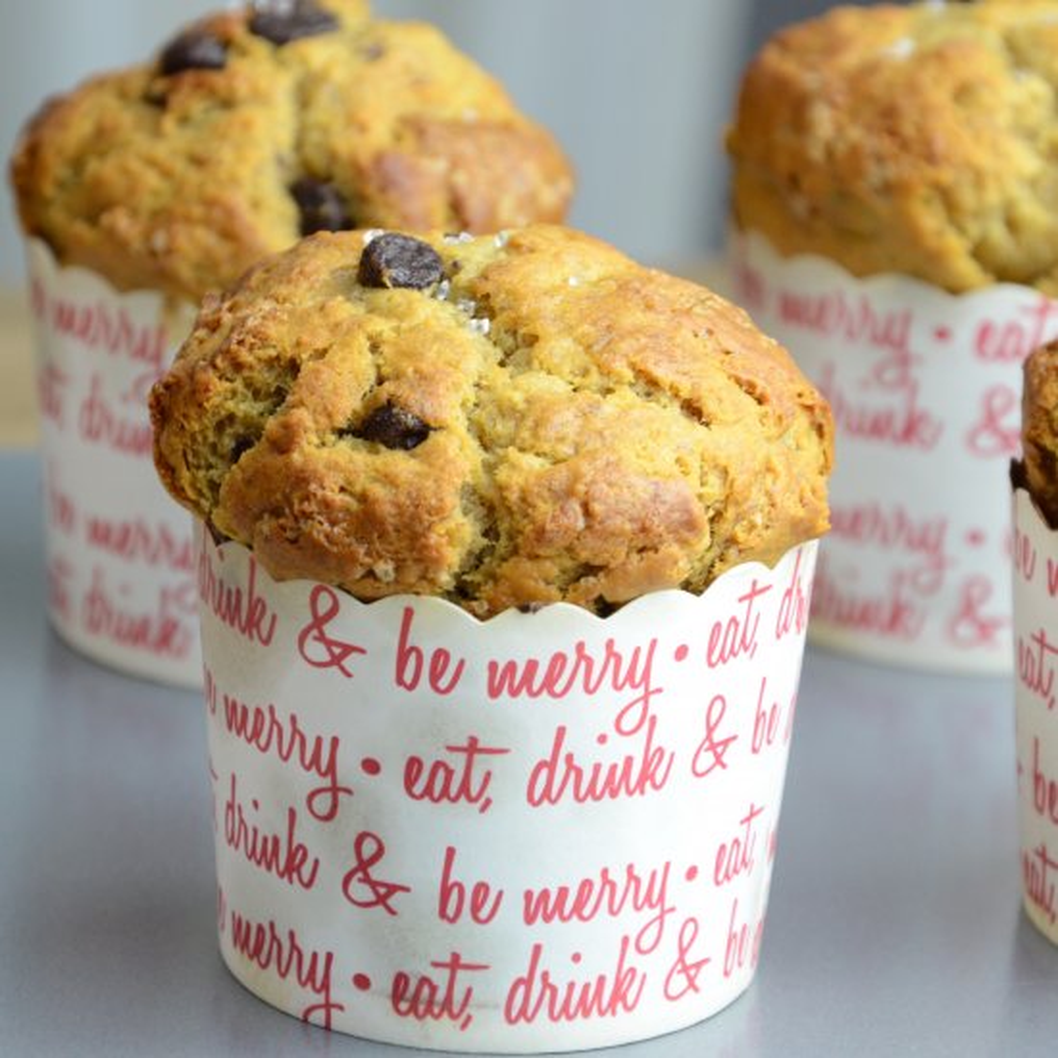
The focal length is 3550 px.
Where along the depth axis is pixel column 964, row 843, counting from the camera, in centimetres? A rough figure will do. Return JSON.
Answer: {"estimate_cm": 46}
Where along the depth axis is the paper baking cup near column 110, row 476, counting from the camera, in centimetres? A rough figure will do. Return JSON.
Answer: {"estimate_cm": 49}
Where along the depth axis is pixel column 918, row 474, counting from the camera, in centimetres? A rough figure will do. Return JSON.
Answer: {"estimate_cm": 51}
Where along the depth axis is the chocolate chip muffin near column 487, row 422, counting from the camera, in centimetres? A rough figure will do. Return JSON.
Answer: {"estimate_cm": 38}
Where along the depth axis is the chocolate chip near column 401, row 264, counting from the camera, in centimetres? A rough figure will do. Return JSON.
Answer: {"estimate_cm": 39}
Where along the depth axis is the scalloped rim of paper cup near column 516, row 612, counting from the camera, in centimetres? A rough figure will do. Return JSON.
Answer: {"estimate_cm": 37}
